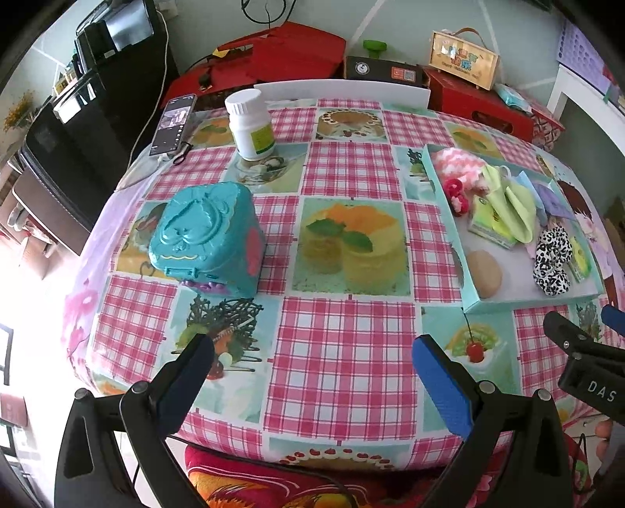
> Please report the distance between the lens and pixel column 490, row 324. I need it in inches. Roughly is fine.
7 in
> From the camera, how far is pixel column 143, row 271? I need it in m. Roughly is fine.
0.24 m
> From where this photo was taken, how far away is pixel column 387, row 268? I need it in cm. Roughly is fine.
22 cm
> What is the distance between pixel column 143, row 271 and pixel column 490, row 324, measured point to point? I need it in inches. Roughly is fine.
15 in
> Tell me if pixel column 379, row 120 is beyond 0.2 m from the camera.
Yes
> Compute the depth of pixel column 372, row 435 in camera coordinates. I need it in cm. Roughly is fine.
15 cm
